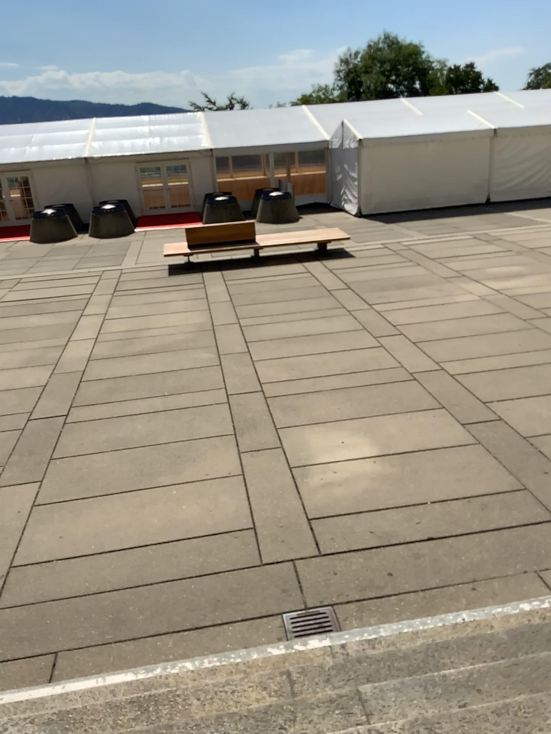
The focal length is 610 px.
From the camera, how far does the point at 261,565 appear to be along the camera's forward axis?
3965 millimetres

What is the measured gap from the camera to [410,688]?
8.35 ft

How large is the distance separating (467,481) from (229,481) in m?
1.88

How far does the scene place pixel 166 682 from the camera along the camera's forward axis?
115 inches

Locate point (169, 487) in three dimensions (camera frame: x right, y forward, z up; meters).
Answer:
(-0.86, 4.94, -1.05)

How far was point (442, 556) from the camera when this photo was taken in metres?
3.92

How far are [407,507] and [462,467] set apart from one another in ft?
2.20

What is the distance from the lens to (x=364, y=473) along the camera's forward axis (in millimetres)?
4902

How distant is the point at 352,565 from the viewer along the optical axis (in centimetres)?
391

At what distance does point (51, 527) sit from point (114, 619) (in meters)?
1.18

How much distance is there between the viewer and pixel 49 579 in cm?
395

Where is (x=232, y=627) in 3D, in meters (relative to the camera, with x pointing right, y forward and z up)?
(-0.24, 3.52, -1.56)

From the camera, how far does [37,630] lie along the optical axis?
3541 millimetres

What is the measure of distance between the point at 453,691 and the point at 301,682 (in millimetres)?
679

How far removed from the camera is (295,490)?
15.6 ft

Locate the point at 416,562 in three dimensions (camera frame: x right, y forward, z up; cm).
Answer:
(91, 390, -131)
